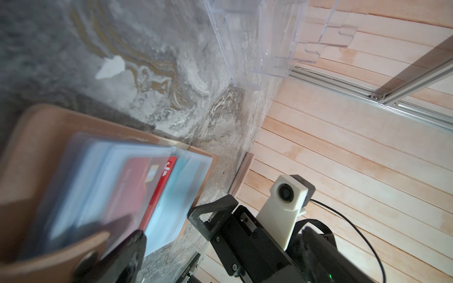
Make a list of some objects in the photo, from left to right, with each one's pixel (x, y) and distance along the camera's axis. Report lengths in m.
clear plastic holder: [98, 183], 0.067 m
red bank card: [169, 165], 0.116 m
clear plastic holder: [190, 170], 0.146 m

